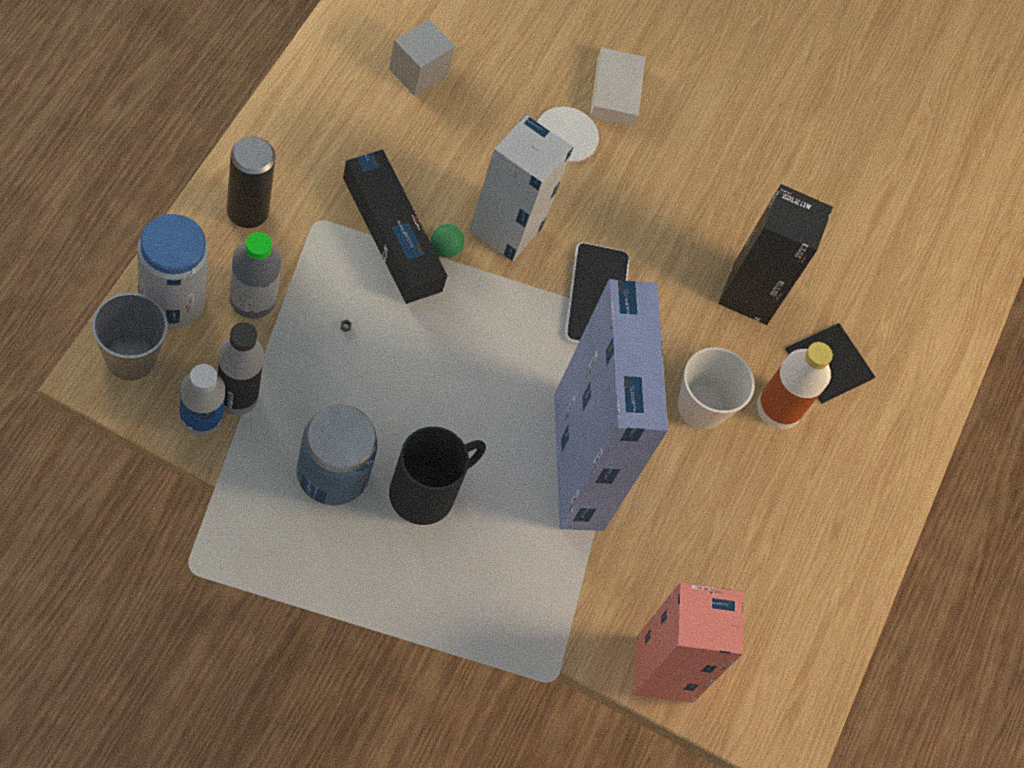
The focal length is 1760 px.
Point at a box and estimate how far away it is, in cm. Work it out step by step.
Position in the image: (775, 254)
Endpoints: (748, 239), (802, 271)
Span in pixels = sqrt((802 - 748)^2 + (271 - 239)^2) = 63 px
Physical span ≈ 7.8 cm
Depth = focal length * physical span / span in pixels = 1760 * 7.8 / 63 = 217.9 cm
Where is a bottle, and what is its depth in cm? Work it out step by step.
Position in the image: (255, 276)
Endpoints: (231, 273), (279, 277)
Span in pixels = sqrt((279 - 231)^2 + (277 - 273)^2) = 48 px
Physical span ≈ 5.7 cm
Depth = focal length * physical span / span in pixels = 1760 * 5.7 / 48 = 209.0 cm
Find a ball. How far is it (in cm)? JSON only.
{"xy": [447, 240], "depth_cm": 219.1}
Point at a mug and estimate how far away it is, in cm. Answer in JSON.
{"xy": [431, 468], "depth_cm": 209.2}
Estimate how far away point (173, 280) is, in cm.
200.3
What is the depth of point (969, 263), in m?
2.373
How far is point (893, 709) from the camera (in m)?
2.908
